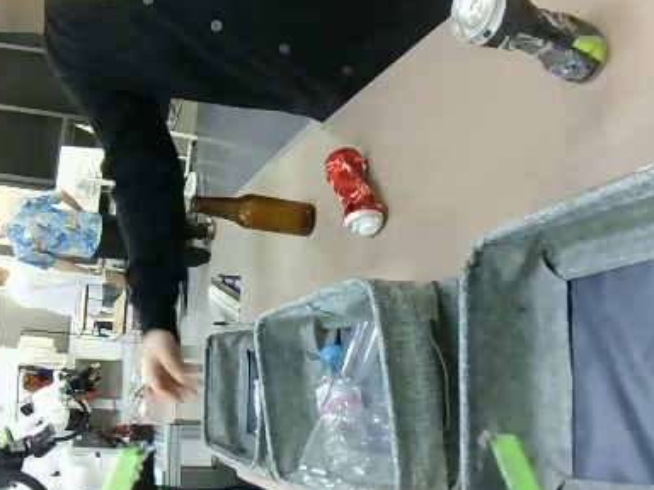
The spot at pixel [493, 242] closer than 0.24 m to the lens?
no
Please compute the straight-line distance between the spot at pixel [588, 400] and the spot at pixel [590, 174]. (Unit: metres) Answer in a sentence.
That's roughly 0.182 m.
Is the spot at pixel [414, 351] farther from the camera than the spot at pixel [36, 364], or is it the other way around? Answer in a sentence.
I think the spot at pixel [36, 364].
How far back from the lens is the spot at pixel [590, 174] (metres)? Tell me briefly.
Depth: 0.471 m.
